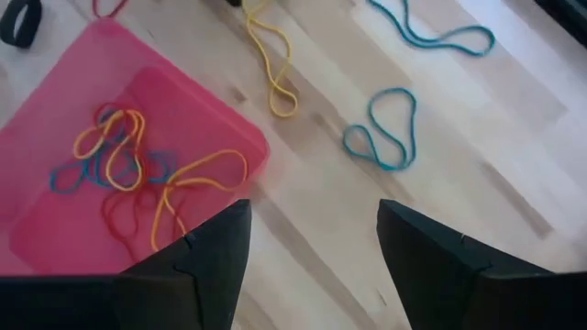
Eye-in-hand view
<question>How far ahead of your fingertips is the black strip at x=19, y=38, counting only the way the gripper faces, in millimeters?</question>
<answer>Around 237 millimeters to go.</answer>
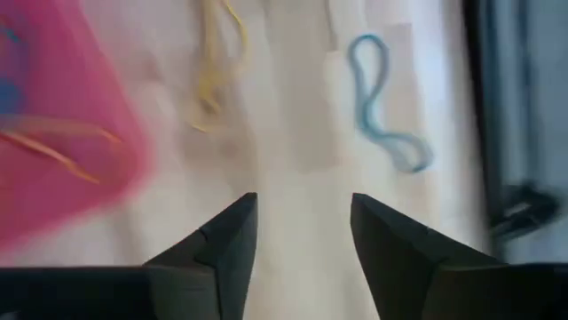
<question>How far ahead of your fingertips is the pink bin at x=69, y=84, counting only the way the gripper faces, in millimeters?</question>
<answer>Around 117 millimeters to go.</answer>
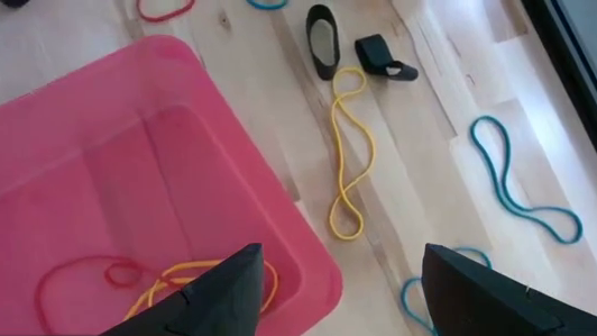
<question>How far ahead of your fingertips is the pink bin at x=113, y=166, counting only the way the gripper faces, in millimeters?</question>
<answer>Around 149 millimeters to go.</answer>
